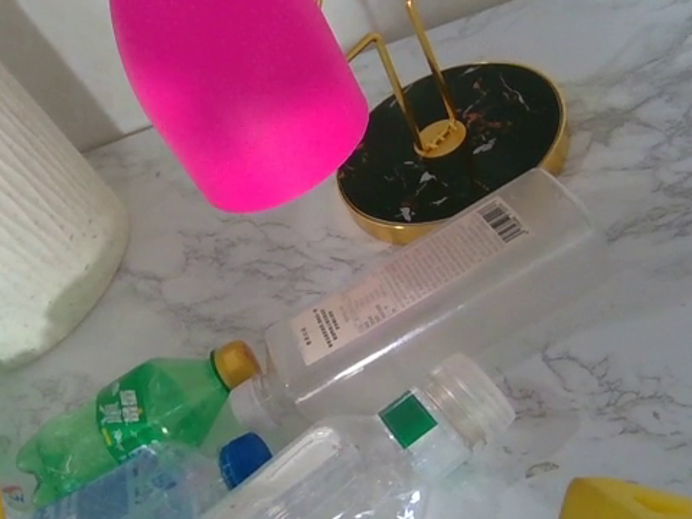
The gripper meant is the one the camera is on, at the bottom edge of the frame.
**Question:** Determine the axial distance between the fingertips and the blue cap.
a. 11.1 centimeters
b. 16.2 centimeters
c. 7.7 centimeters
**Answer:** b

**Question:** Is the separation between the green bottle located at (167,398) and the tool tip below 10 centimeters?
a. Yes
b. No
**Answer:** b

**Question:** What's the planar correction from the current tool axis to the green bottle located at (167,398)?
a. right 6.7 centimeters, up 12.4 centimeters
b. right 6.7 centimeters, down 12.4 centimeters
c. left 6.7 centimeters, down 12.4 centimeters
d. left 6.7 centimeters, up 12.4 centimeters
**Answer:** c

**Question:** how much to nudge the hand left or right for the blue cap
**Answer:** left 1.8 centimeters

